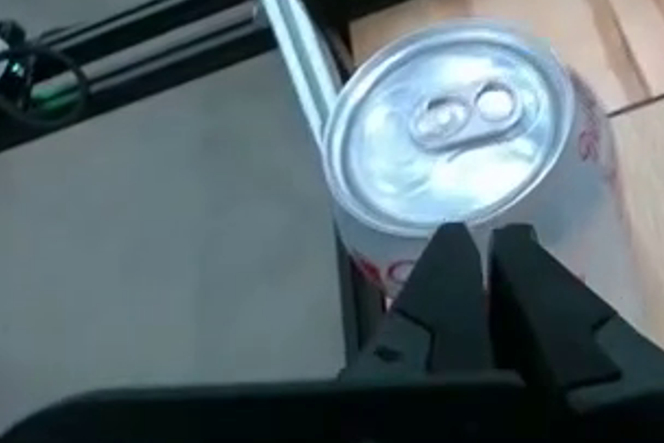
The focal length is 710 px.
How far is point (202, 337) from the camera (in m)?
1.378
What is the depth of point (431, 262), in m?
0.088
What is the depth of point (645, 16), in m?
0.358
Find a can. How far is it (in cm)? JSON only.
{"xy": [466, 132], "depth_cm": 13.9}
